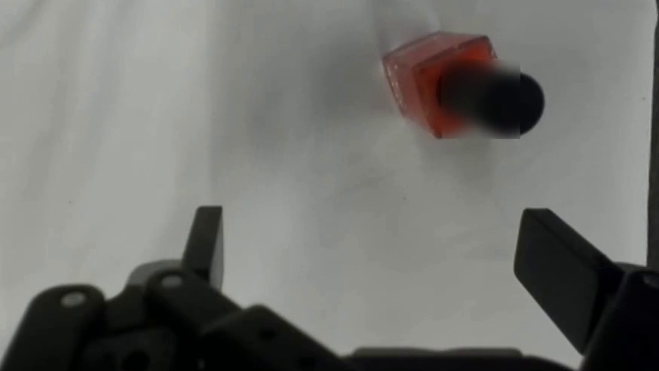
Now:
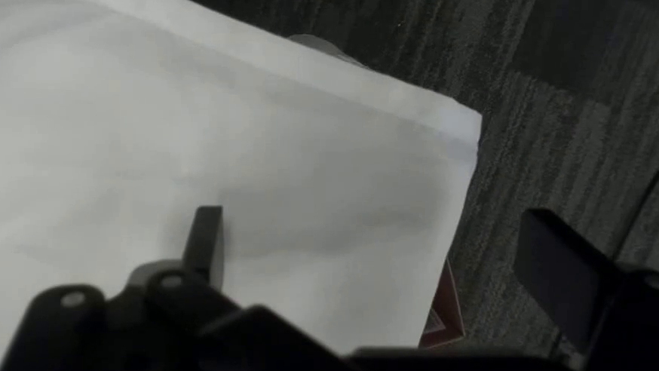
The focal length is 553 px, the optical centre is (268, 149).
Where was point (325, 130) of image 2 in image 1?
out of view
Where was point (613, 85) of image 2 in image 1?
out of view
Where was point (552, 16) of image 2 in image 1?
out of view
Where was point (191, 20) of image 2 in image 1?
out of view
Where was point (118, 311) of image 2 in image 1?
on the gripper
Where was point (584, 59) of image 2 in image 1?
out of view
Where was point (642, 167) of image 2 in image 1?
out of view
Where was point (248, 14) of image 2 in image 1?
out of view
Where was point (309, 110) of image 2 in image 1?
out of view
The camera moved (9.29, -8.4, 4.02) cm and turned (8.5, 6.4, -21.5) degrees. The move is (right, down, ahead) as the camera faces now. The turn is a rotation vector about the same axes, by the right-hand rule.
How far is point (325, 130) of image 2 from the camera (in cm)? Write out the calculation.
Same point in image 1: out of view, so can't triangulate
Depth by eye ≈ 17.7 cm
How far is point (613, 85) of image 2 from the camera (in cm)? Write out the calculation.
Same point in image 1: out of view, so can't triangulate
Depth by eye ≈ 113.1 cm
